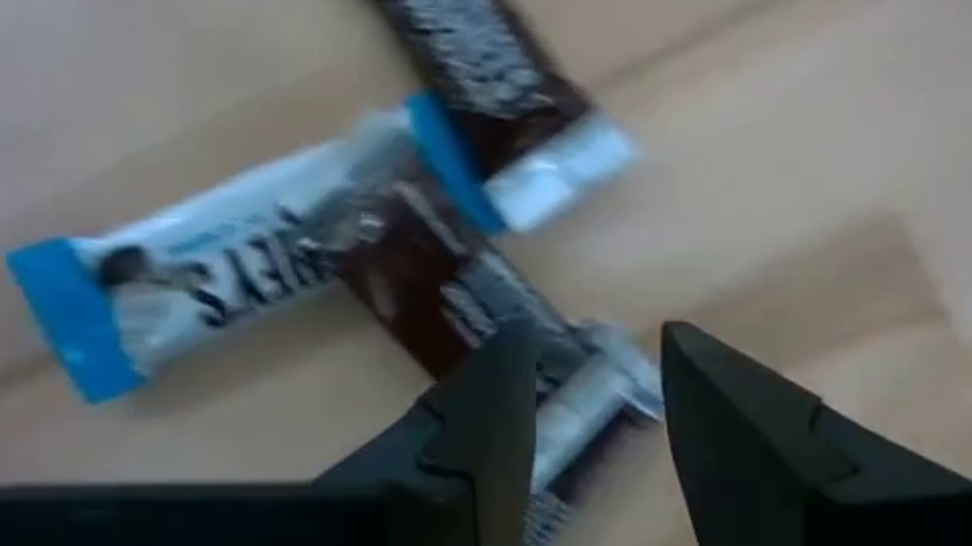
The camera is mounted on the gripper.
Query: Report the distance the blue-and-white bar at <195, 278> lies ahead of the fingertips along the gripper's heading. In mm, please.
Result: 20 mm
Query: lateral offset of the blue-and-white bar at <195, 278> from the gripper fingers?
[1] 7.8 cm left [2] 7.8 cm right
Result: 1
